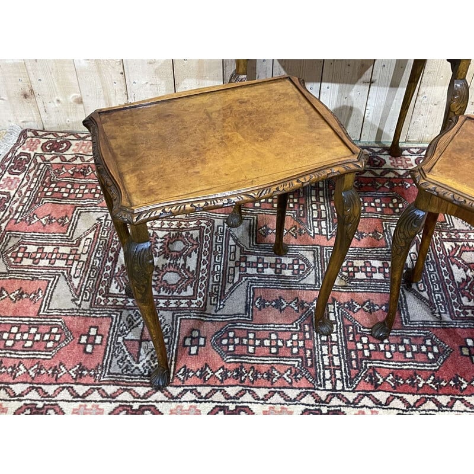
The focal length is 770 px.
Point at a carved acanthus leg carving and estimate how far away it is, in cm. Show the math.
Pixel: (145, 295)
Edge pixels: (133, 225), (163, 386)
Apparent span = √((163 - 133)² + (386 - 225)²) = 164 px
Actual span ≈ 30.5 cm
Distance from the camera = focal length · actual span / apparent span = 770 · 30.5 / 164 = 143.2 cm
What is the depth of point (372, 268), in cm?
188.0
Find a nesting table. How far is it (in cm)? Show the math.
Pixel: (218, 170)
Edge pixels: (105, 194), (354, 144)
Apparent span = √((354 - 105)² + (194 - 144)²) = 254 px
Actual span ≈ 48.8 cm
Distance from the camera = focal length · actual span / apparent span = 770 · 48.8 / 254 = 147.9 cm
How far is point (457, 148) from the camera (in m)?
1.497
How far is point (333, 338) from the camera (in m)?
1.719
